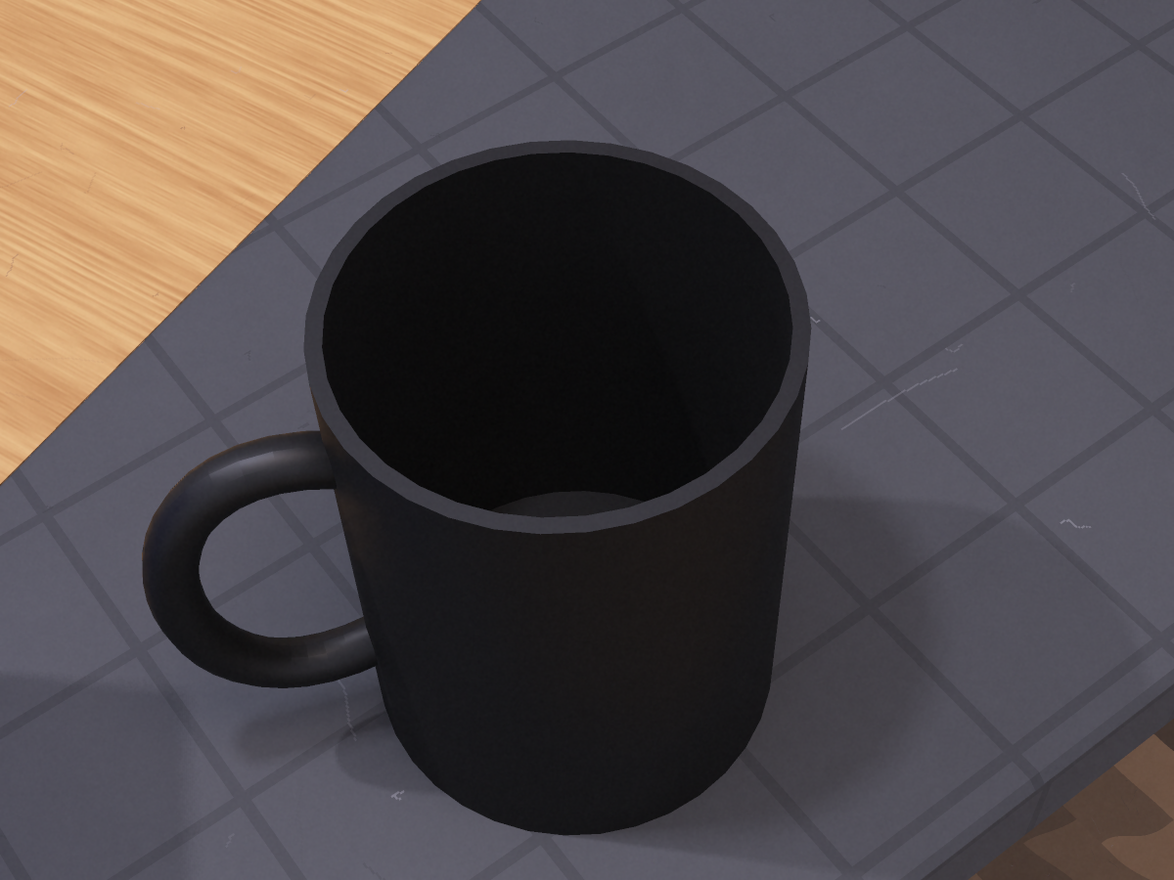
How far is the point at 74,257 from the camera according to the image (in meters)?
0.464

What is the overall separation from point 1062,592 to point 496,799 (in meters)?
0.131

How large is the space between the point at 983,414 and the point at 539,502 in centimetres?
10.5

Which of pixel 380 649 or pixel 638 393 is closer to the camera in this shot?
pixel 380 649

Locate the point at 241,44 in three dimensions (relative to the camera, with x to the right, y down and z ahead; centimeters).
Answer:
(-9.4, -10.7, 50.8)

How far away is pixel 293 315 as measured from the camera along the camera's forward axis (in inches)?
17.82

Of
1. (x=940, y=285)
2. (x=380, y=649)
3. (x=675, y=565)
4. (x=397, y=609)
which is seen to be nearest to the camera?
(x=675, y=565)

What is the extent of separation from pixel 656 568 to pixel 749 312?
60mm

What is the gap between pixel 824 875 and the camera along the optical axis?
366mm

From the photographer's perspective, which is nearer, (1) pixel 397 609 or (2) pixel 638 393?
(1) pixel 397 609

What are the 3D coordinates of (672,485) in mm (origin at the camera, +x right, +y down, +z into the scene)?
(18, 10, 403)

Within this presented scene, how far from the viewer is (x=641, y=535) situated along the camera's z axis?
0.287m

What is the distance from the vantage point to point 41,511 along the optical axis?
0.421 m

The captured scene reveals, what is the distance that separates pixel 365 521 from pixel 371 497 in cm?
1.2

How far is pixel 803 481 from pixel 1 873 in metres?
0.188

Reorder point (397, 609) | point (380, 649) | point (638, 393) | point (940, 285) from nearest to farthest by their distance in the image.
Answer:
point (397, 609) → point (380, 649) → point (638, 393) → point (940, 285)

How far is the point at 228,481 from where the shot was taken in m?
0.310

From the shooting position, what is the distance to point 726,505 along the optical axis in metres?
0.294

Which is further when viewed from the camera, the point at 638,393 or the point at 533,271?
the point at 638,393

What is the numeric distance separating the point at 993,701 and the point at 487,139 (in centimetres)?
19.8

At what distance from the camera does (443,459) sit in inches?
15.25

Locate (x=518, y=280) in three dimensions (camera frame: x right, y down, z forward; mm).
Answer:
(-13, -30, 356)

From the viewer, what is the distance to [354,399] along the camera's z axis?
33.8cm
